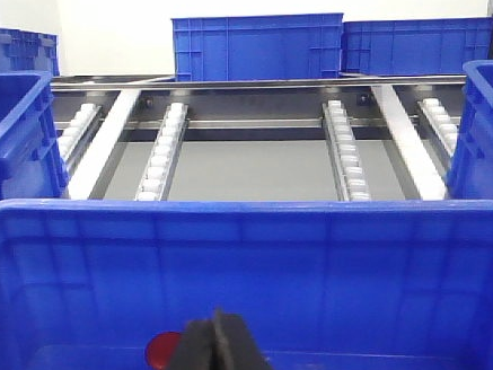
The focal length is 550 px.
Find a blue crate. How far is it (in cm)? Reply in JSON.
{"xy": [295, 45], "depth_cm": 126.8}
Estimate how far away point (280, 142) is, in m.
0.994
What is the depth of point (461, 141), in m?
0.663
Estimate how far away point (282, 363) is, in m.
0.489
